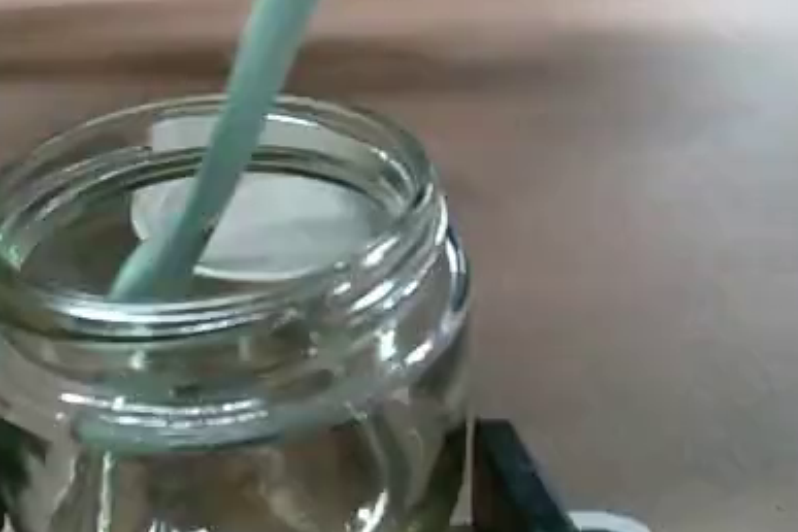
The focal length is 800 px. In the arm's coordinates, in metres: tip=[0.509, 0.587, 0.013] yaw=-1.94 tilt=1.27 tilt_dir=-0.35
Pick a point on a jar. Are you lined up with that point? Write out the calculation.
Jar: pixel (231, 454)
Going straight down, the gripper lands at: (243, 429)
Offset right in the image ~ 0.003 m
Offset up in the image ~ -0.036 m
Image right, in the arm's axes = (cos(yaw), sin(yaw)) = (cos(-1.94), sin(-1.94)) = (-0.361, -0.933)
Image up, in the arm's axes = (-sin(yaw), cos(yaw)) = (0.933, -0.361)
Move = offset right * image right + offset up * image up = 0.003 * (-0.361, -0.933) + (-0.036) * (0.933, -0.361) = (-0.035, 0.010) m
Goal = tip + move = (0.509, 0.587) + (-0.035, 0.010) = (0.474, 0.597) m
Length of the move = sqrt((-0.035)**2 + 0.010**2) = 0.036 m
Lined up (within 0.02 m)? 0.036 >= 0.02, so no
